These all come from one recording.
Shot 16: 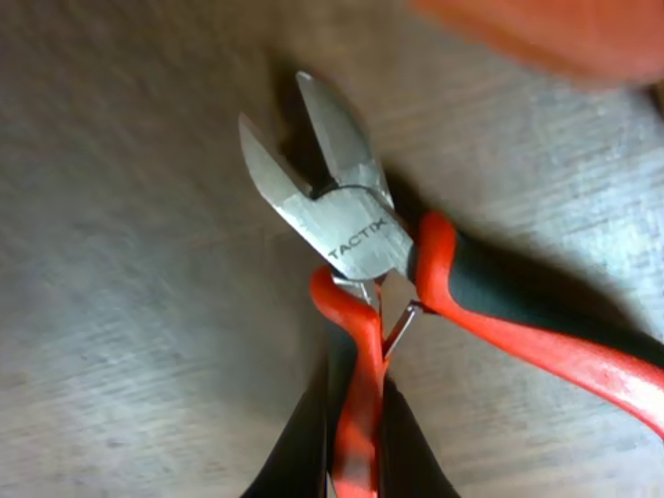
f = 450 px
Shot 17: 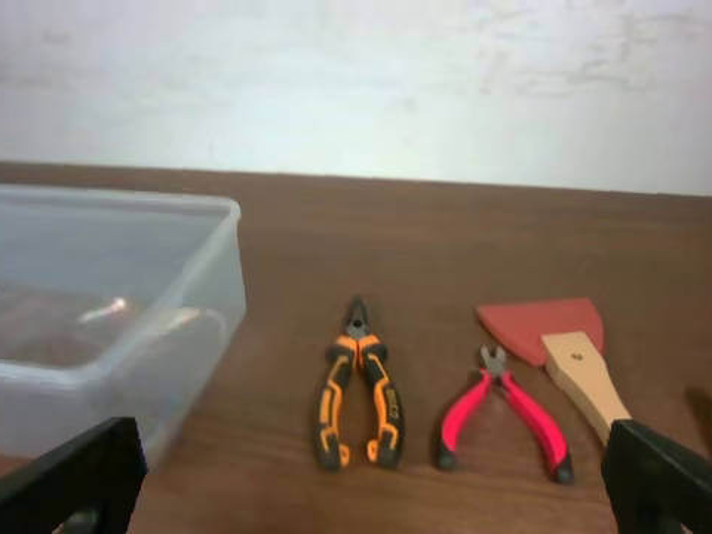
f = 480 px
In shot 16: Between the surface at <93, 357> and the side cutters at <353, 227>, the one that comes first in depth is the side cutters at <353, 227>.
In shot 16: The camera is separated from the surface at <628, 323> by 3.3 inches.
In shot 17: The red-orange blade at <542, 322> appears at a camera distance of 14.7 inches.
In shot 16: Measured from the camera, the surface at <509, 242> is 3.0 inches away.
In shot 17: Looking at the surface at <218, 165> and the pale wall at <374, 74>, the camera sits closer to the pale wall at <374, 74>.
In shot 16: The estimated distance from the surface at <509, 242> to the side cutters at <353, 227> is 1.1 inches.
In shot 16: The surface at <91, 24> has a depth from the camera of 2.4 inches.
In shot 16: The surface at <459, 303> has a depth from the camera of 2.7 inches.
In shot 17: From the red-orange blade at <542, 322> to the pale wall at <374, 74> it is 14.3 inches.
